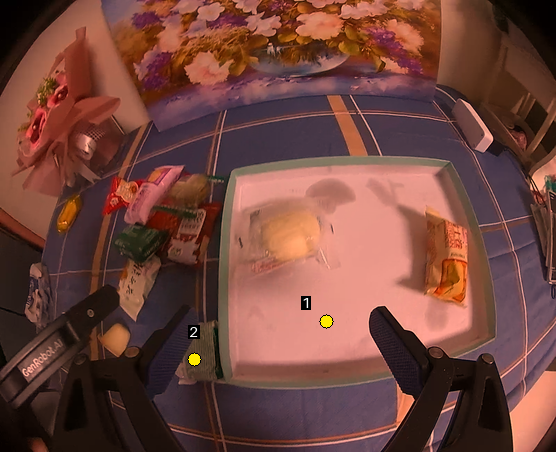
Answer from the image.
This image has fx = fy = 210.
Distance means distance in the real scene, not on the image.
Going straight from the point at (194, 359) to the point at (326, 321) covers 13.3 centimetres.
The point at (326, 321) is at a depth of 19.3 centimetres.
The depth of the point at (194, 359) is 17.0 centimetres.
